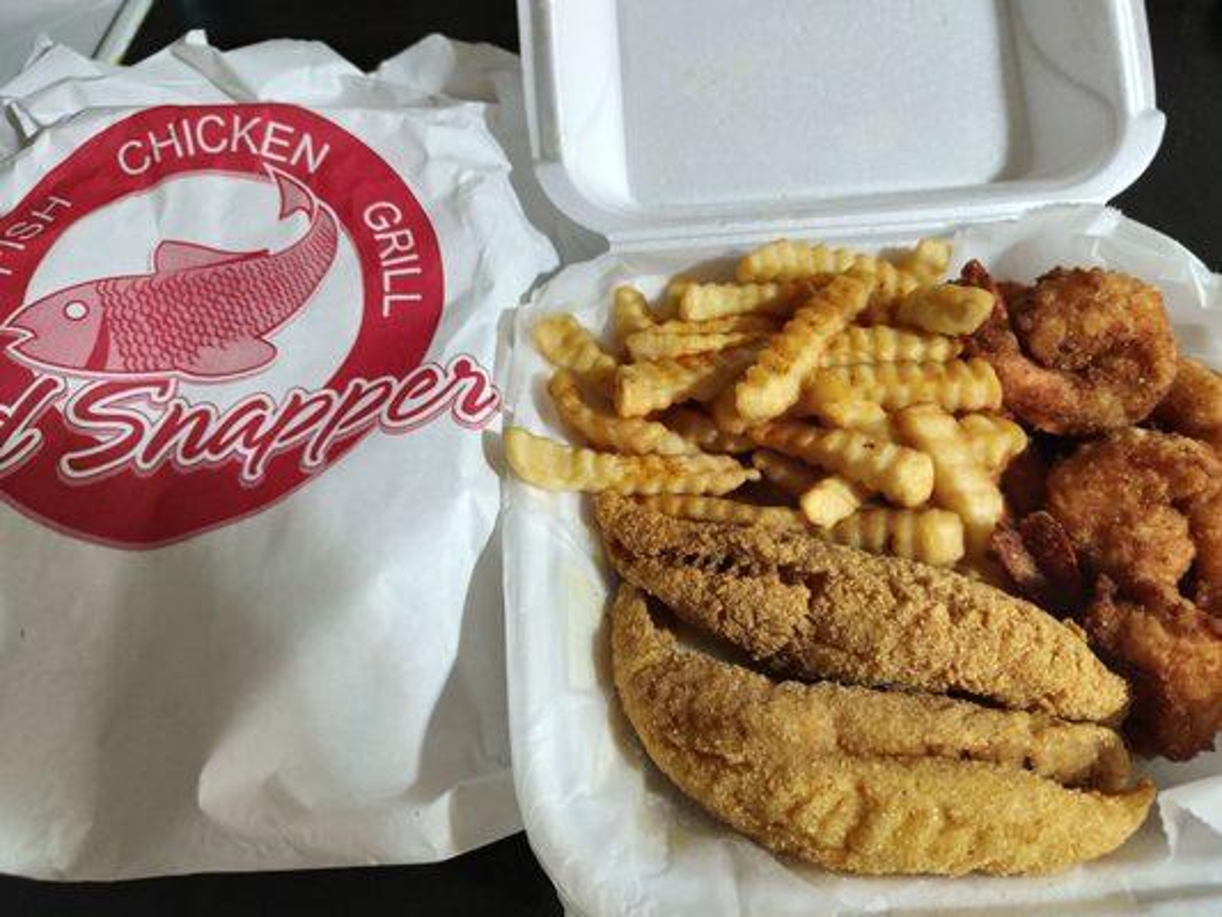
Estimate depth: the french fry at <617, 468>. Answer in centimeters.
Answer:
about 44.7 centimeters
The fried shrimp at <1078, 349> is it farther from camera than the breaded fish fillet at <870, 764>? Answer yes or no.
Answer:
yes
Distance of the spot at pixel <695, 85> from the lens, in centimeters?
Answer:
about 54.6 centimeters
